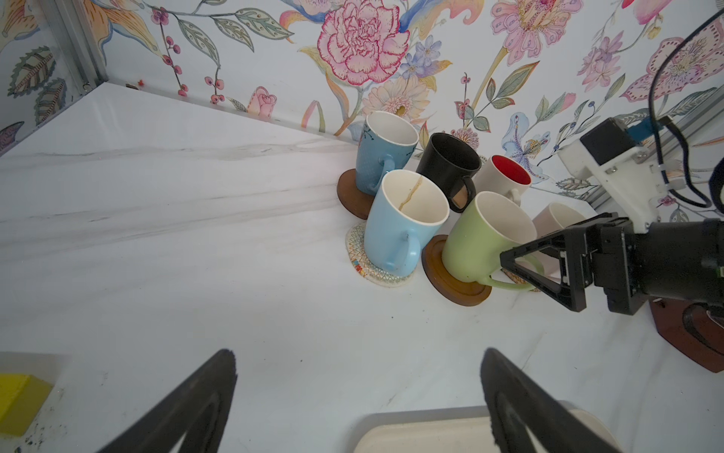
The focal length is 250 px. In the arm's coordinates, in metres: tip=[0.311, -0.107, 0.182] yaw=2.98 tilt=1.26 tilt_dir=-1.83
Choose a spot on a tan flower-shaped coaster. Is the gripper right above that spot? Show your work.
Tan flower-shaped coaster: at (378, 276)
Where the gripper would land: (298, 432)
Offset right in the picture: about 0.077 m
Offset up in the picture: about 0.151 m
Picture right, in the arm's axes = (cos(yaw), sin(yaw)) = (cos(2.98), sin(2.98)) = (-0.987, 0.161)
Picture up, in the arm's axes = (-sin(yaw), cos(yaw)) = (-0.161, -0.987)
Move = offset right * picture right + offset up * picture up = 0.077 * (-0.987, 0.161) + 0.151 * (-0.161, -0.987) = (-0.100, -0.137) m
Goal = tip + move = (0.311, -0.107) + (-0.100, -0.137) = (0.211, -0.244) m
Length of the move = sqrt((-0.100)^2 + (-0.137)^2) = 0.170 m
Lined up (within 0.02 m)? 0.170 >= 0.02, so no
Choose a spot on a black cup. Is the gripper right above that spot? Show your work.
Black cup: at (451, 164)
Where the gripper would land: (298, 432)
Offset right in the picture: about 0.157 m
Offset up in the picture: about 0.277 m
Picture right, in the arm's axes = (cos(yaw), sin(yaw)) = (cos(2.98), sin(2.98)) = (-0.987, 0.161)
Picture up, in the arm's axes = (-sin(yaw), cos(yaw)) = (-0.161, -0.987)
Move = offset right * picture right + offset up * picture up = 0.157 * (-0.987, 0.161) + 0.277 * (-0.161, -0.987) = (-0.200, -0.248) m
Goal = tip + move = (0.311, -0.107) + (-0.200, -0.248) = (0.111, -0.355) m
Length of the move = sqrt((-0.200)^2 + (-0.248)^2) = 0.319 m
Lined up (within 0.02 m)? 0.319 >= 0.02, so no
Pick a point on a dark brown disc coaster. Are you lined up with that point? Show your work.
Dark brown disc coaster: at (461, 293)
Where the gripper would land: (298, 432)
Offset right in the picture: about 0.197 m
Offset up in the picture: about 0.146 m
Picture right, in the arm's axes = (cos(yaw), sin(yaw)) = (cos(2.98), sin(2.98)) = (-0.987, 0.161)
Picture up, in the arm's axes = (-sin(yaw), cos(yaw)) = (-0.161, -0.987)
Move = offset right * picture right + offset up * picture up = 0.197 * (-0.987, 0.161) + 0.146 * (-0.161, -0.987) = (-0.218, -0.112) m
Goal = tip + move = (0.311, -0.107) + (-0.218, -0.112) = (0.093, -0.219) m
Length of the move = sqrt((-0.218)^2 + (-0.112)^2) = 0.245 m
Lined up (within 0.02 m)? 0.245 >= 0.02, so no
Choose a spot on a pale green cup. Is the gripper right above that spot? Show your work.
Pale green cup: at (483, 241)
Where the gripper would land: (298, 432)
Offset right in the picture: about 0.178 m
Offset up in the picture: about 0.162 m
Picture right, in the arm's axes = (cos(yaw), sin(yaw)) = (cos(2.98), sin(2.98)) = (-0.987, 0.161)
Picture up, in the arm's axes = (-sin(yaw), cos(yaw)) = (-0.161, -0.987)
Move = offset right * picture right + offset up * picture up = 0.178 * (-0.987, 0.161) + 0.162 * (-0.161, -0.987) = (-0.202, -0.131) m
Goal = tip + move = (0.311, -0.107) + (-0.202, -0.131) = (0.109, -0.238) m
Length of the move = sqrt((-0.202)^2 + (-0.131)^2) = 0.241 m
Lined up (within 0.02 m)? 0.241 >= 0.02, so no
